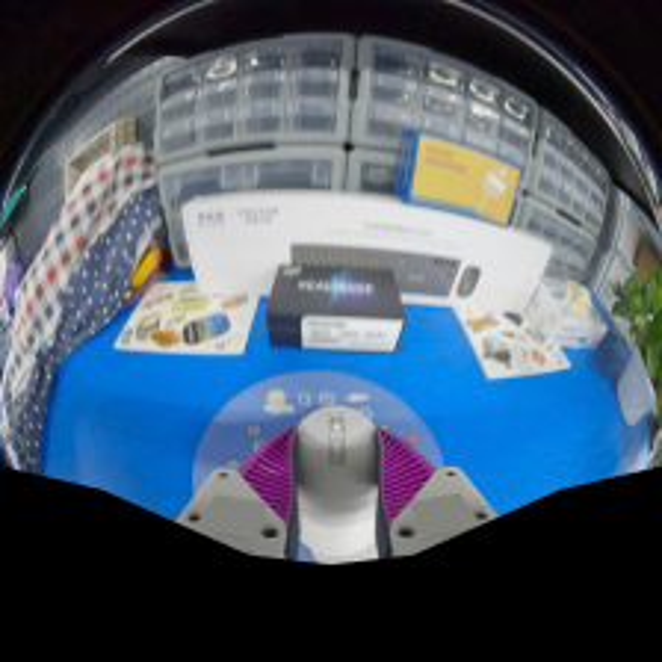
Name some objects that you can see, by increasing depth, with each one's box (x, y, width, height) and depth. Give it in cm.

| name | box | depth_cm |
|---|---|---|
| yellow and blue box | [396, 130, 127, 95] | 22.6 |
| black RealSense box | [266, 266, 139, 86] | 26.1 |
| white keyboard box | [183, 192, 370, 121] | 30.2 |
| sticker sheet | [455, 310, 115, 68] | 30.7 |
| sticker sheet | [115, 281, 142, 74] | 31.0 |

